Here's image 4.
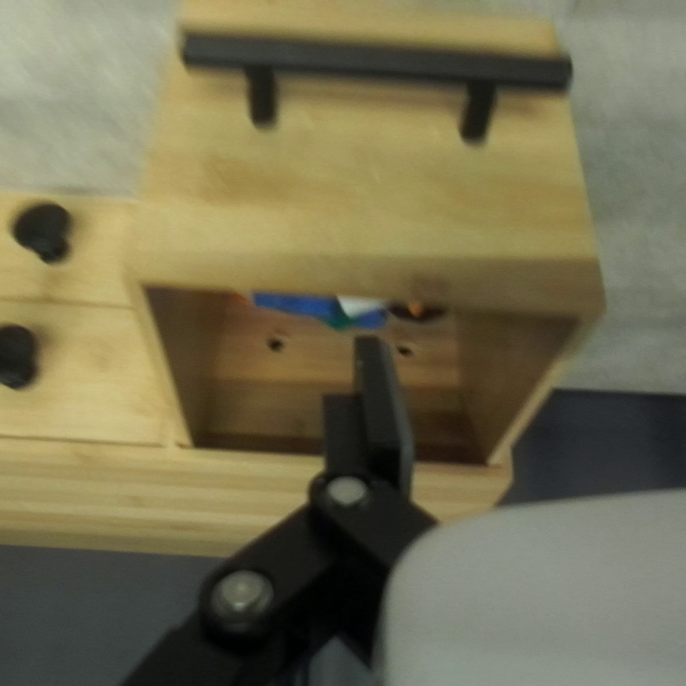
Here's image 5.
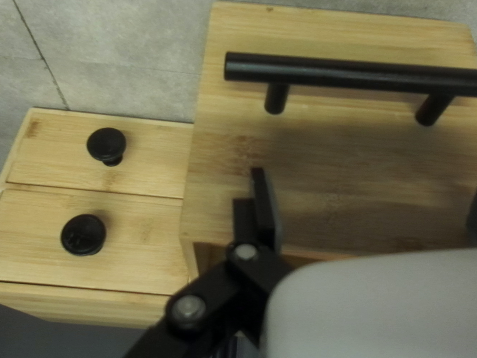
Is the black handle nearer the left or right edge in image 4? left
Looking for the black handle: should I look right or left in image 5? right
